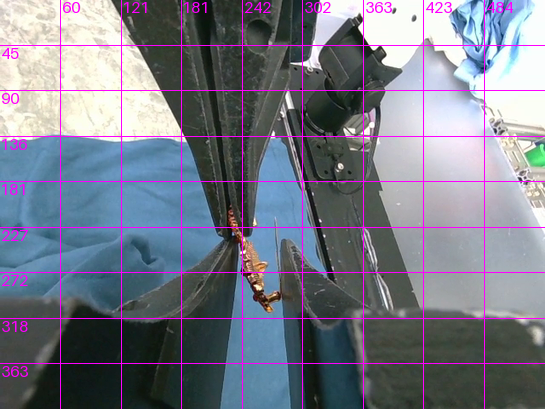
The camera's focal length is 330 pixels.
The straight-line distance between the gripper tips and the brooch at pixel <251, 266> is 2.4 centimetres.
